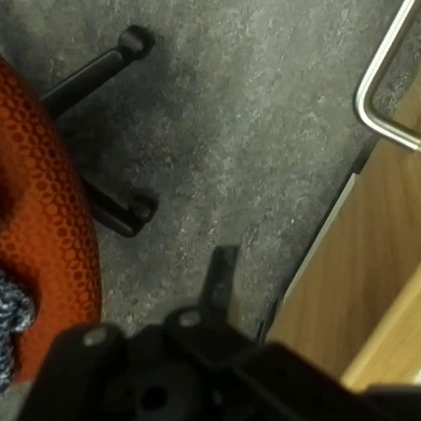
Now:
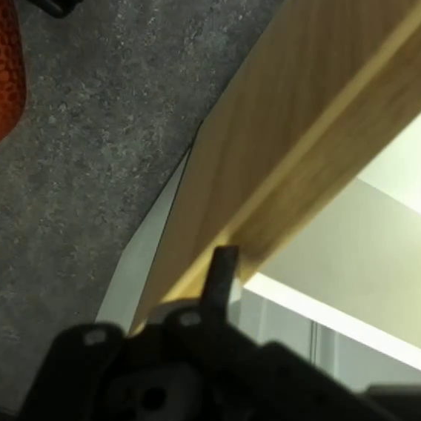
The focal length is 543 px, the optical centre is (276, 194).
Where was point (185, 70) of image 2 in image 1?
[243, 273]
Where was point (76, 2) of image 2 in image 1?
[145, 222]
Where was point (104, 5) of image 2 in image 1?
[169, 222]
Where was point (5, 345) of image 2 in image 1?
out of view
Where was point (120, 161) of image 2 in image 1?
hidden
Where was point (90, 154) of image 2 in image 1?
hidden
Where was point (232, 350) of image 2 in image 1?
on the gripper
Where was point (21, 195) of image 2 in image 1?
hidden
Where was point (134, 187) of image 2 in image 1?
hidden
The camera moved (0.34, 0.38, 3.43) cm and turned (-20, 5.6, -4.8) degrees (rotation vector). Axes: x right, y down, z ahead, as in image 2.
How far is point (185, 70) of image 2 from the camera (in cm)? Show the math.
Same point in image 1: (243, 273)
Lens distortion: small
Without the rotation = (243, 273) rotated by (20, -5.6, 4.8) degrees = (190, 76)
Disparity in y = 76 − 70 = 6 px, too small to triangulate
Estimated depth ≈ 109.1 cm
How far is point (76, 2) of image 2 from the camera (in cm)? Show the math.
Same point in image 1: (145, 222)
Lens distortion: small
Without the rotation = (145, 222) rotated by (20, -5.6, 4.8) degrees = (85, 11)
Disparity in x = 85 − 76 = 9 px, too small to triangulate
Estimated depth ≈ 101.6 cm
